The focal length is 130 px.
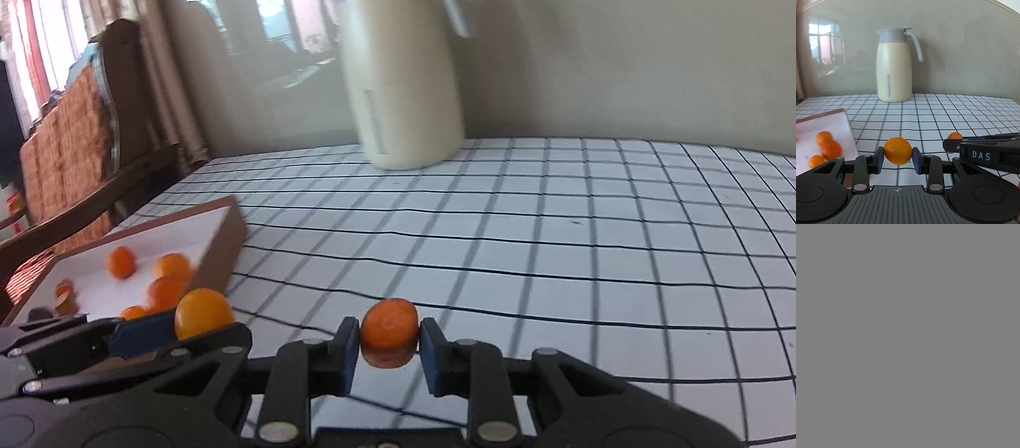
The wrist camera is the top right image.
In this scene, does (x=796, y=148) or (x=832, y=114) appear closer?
(x=796, y=148)

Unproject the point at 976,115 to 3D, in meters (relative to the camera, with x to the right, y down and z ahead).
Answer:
(0.230, 0.008, 0.388)

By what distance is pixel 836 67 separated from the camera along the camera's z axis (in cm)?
53.2

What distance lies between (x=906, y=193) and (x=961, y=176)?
3.6 centimetres

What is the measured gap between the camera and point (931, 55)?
0.525 metres

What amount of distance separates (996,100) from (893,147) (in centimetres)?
61.0

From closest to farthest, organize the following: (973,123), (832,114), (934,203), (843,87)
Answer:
(934,203), (832,114), (973,123), (843,87)

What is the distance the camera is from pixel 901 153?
0.133 m

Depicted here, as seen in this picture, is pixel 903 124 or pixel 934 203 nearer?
pixel 934 203

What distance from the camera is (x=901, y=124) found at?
33.5 cm

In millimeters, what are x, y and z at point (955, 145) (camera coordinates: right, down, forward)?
(64, 43, 158)

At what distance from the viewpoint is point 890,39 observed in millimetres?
378

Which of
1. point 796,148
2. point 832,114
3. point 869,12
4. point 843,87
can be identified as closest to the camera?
point 796,148

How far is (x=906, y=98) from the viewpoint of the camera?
477mm

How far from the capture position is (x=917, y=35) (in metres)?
0.488

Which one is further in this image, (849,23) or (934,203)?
(849,23)

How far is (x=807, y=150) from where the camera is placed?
0.706 feet

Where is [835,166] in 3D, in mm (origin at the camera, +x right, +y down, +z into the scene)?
(-49, 37, 71)

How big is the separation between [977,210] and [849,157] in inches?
9.14

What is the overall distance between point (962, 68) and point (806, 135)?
25.85 inches

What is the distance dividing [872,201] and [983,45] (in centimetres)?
69.7

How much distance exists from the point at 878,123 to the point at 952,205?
31.1 cm

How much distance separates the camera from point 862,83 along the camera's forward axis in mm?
571
